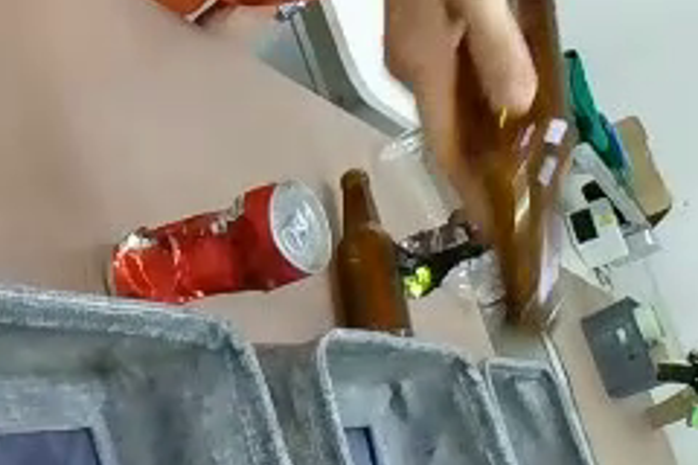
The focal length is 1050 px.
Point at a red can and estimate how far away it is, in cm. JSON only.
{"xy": [228, 248], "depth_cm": 54.9}
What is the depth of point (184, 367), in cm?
50.6
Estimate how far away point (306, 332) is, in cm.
80.5
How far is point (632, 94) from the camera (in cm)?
356.9
